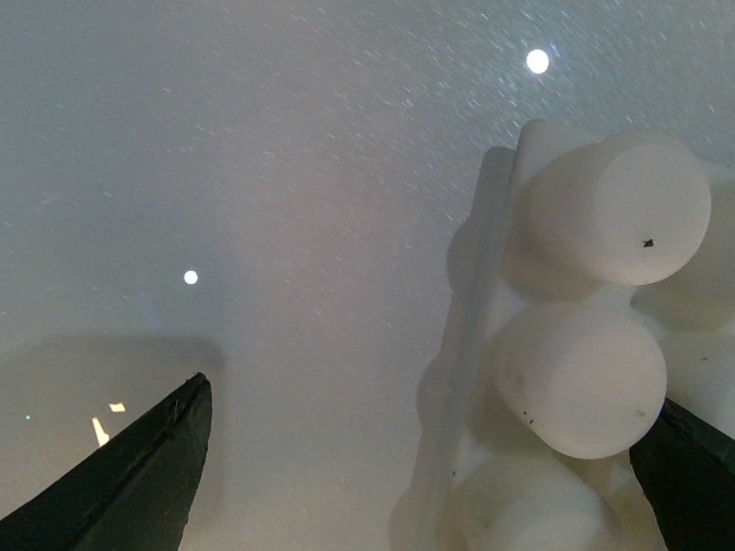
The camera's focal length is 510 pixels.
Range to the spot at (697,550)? I'd estimate 7.9 cm.
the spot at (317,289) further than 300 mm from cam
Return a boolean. false
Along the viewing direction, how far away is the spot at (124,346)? Roughly 11.2 cm.
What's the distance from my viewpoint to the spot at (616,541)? It's 8.4 cm away.
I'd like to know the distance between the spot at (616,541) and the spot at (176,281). Straight line: 9.9 cm.
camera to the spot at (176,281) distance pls It's roughly 11.1 cm from the lens.
